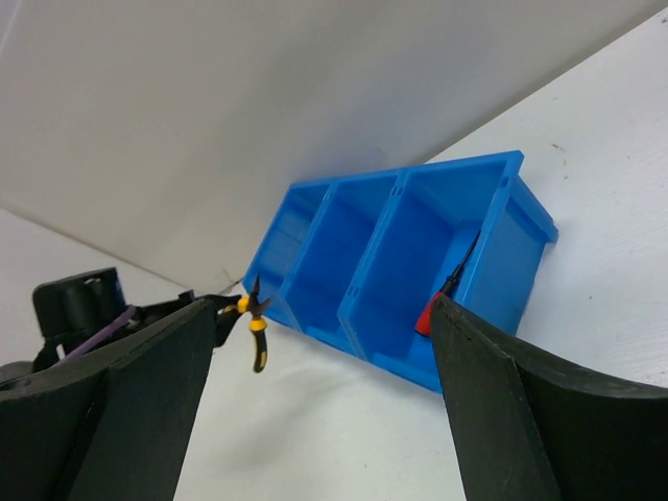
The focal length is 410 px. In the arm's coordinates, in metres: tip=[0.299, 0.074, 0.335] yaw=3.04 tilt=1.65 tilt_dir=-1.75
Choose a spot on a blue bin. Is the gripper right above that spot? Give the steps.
Blue bin: at (379, 239)
Going straight down, the gripper lands at: (637, 491)
Offset right in the image: about -0.109 m
Offset up in the image: about 0.262 m
Image right, in the arm's axes = (cos(yaw), sin(yaw)) = (cos(3.04), sin(3.04)) = (-0.995, 0.101)
Image up, in the arm's axes = (-sin(yaw), cos(yaw)) = (-0.101, -0.995)
Move = offset right * image right + offset up * image up = -0.109 * (-0.995, 0.101) + 0.262 * (-0.101, -0.995) = (0.082, -0.272) m
Target = tip + move = (0.299, 0.074) + (0.082, -0.272) = (0.381, -0.198) m
Length of the move = sqrt(0.082^2 + (-0.272)^2) = 0.284 m
Lined up (within 0.02 m)? 0.284 >= 0.02, so no
